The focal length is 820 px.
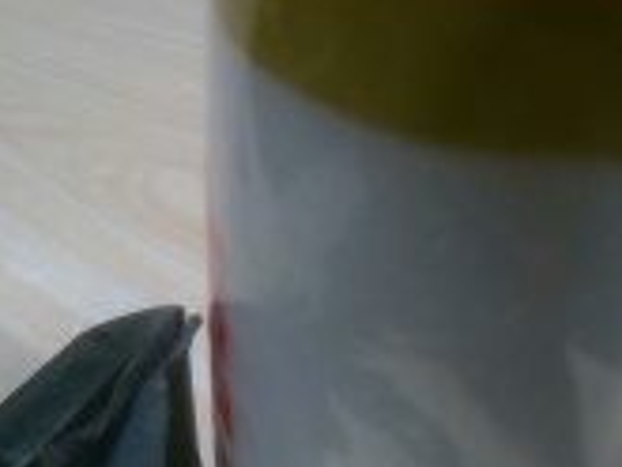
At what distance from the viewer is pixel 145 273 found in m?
0.26

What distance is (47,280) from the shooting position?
0.26m

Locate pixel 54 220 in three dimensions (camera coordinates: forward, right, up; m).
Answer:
(0.294, -0.085, 0.004)

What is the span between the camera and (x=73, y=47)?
440 millimetres

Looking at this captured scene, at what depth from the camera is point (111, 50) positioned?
0.43 meters

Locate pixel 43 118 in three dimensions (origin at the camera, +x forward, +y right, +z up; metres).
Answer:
(0.369, -0.110, 0.048)

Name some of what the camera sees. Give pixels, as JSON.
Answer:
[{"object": "bag", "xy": [480, 310]}]

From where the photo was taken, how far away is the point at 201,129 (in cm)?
34.3

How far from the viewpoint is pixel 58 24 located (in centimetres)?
47.2

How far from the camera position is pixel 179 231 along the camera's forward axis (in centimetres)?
27.7

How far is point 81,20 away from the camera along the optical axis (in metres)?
0.47
